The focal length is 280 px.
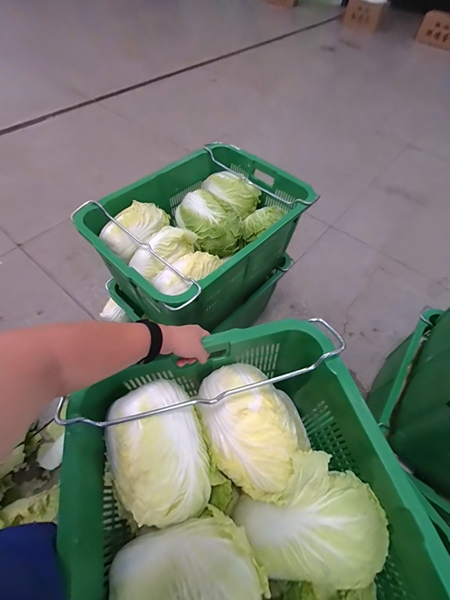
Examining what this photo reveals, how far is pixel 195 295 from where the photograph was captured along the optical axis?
0.70 meters

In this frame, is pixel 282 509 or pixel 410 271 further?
pixel 410 271

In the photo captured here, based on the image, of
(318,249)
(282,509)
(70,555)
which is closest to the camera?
(70,555)

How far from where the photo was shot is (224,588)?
38.0 centimetres

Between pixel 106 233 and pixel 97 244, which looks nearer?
pixel 97 244

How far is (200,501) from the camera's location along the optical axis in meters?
0.47

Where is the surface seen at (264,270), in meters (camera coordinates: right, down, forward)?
(0.158, -0.115, 1.102)

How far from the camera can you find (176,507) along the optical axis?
44.2 cm

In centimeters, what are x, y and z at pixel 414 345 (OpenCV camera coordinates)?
(72.3, 17.2, 106.5)

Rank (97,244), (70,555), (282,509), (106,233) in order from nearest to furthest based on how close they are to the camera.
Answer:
(70,555) → (282,509) → (97,244) → (106,233)

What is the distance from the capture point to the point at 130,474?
1.458 ft

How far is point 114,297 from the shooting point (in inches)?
47.12

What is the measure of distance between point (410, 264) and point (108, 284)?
1.76 meters

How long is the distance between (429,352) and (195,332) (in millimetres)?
832

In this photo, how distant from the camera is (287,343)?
22.79 inches

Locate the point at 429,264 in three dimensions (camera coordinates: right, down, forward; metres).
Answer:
(1.237, -0.216, 1.691)

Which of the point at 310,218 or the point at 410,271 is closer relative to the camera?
the point at 410,271

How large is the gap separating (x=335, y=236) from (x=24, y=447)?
194.8 centimetres

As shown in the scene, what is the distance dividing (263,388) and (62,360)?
1.193 ft

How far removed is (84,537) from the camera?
40.4cm

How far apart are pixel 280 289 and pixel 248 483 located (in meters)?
1.30

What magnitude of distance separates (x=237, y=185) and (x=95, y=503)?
103.9 centimetres

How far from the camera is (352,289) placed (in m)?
1.62
